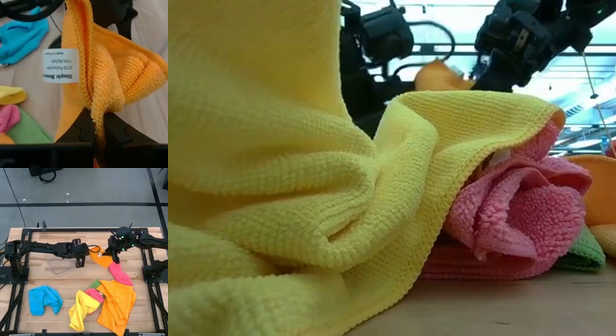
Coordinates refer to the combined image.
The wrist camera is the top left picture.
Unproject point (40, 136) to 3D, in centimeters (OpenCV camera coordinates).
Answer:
(-8.1, 9.8, 28.8)

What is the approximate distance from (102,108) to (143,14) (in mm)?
433

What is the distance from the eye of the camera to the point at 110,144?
74 millimetres

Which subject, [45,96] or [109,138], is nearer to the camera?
[109,138]

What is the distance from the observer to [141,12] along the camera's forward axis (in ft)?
1.429

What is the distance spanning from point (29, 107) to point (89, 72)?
29.8cm

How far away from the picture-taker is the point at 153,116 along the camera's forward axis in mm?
279

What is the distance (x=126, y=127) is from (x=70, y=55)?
0.166 feet

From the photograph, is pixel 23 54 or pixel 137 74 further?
pixel 23 54

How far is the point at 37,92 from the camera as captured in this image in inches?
14.56

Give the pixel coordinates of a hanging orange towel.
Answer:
(116, 75)

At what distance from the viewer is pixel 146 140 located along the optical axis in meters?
0.061

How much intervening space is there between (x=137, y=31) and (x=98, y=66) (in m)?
0.357

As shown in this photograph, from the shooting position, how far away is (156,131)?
10.43 inches

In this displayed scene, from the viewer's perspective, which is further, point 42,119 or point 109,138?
point 42,119

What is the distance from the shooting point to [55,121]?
31.8 centimetres

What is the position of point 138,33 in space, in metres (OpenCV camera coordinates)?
(0.140, -0.129, 0.394)

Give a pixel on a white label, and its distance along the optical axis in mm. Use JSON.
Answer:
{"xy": [60, 65], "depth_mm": 93}

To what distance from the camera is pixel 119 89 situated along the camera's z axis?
0.309 ft
